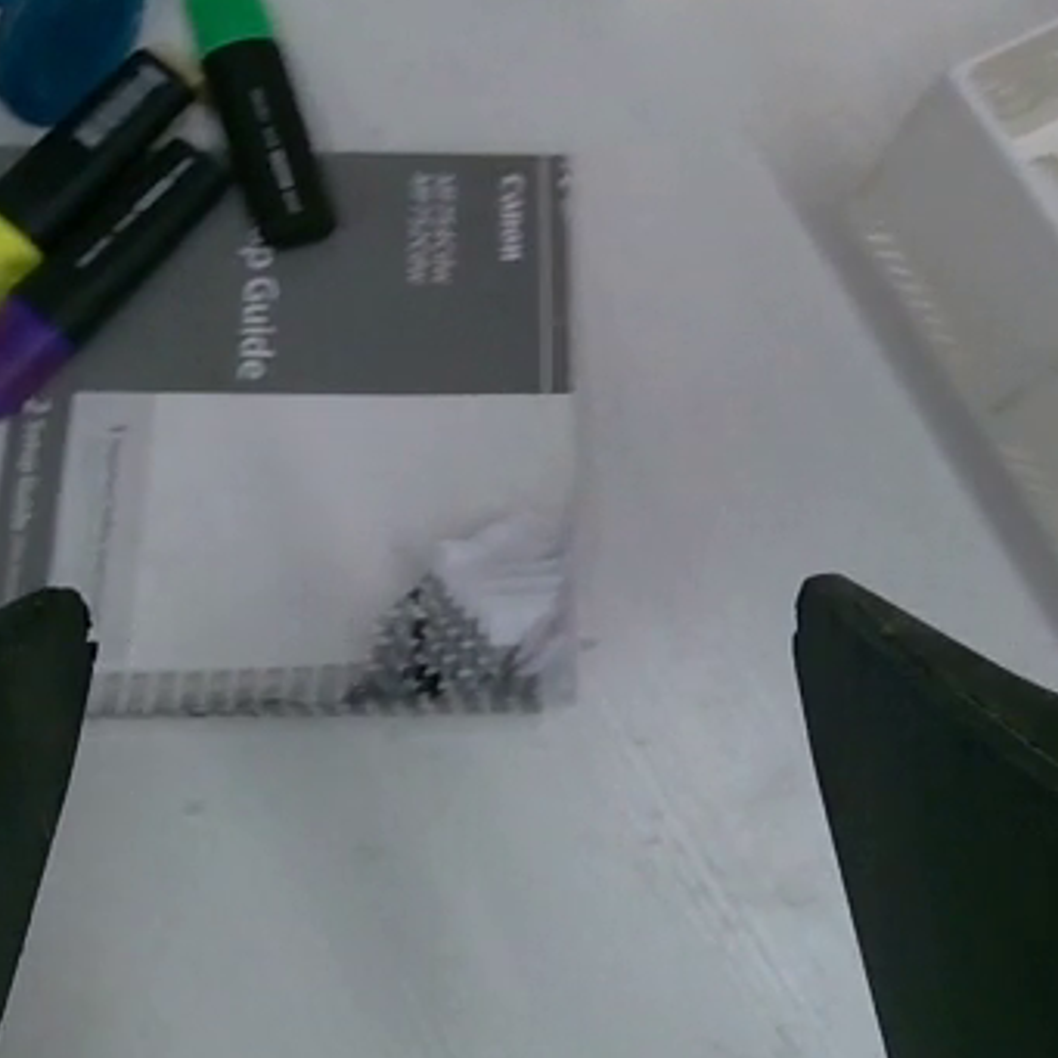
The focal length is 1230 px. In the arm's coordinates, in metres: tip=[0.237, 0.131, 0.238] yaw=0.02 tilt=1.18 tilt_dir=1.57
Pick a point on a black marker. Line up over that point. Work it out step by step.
Black marker: pixel (274, 162)
Going straight down, the gripper lands at: (426, 747)
Offset right in the image ≈ -0.048 m
Offset up in the image ≈ 0.175 m
Image right, in the arm's axes = (cos(yaw), sin(yaw)) = (cos(0.02), sin(0.02)) = (1.000, 0.020)
Image up, in the arm's axes = (-sin(yaw), cos(yaw)) = (-0.020, 1.000)
Move = offset right * image right + offset up * image up = -0.048 * (1.000, 0.020) + 0.175 * (-0.020, 1.000) = (-0.052, 0.174) m
New position = tip + move = (0.237, 0.131) + (-0.052, 0.174) = (0.185, 0.305) m
Distance to move = sqrt((-0.052)^2 + 0.174^2) = 0.182 m
Lined up already (within 0.02 m)? 0.182 >= 0.02, so no
